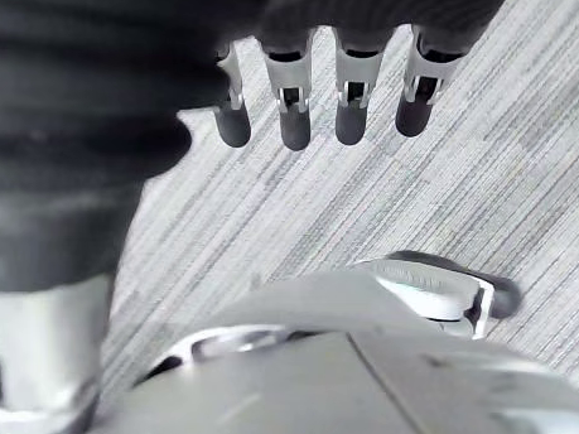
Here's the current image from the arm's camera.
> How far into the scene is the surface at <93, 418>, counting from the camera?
8.5 centimeters
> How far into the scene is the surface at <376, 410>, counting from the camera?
8.7 centimeters
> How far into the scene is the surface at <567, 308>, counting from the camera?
52.5 centimeters
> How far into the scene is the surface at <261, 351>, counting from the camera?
11.1 centimeters
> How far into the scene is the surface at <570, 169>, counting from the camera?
53.0 centimeters
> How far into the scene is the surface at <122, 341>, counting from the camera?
72.1 centimeters
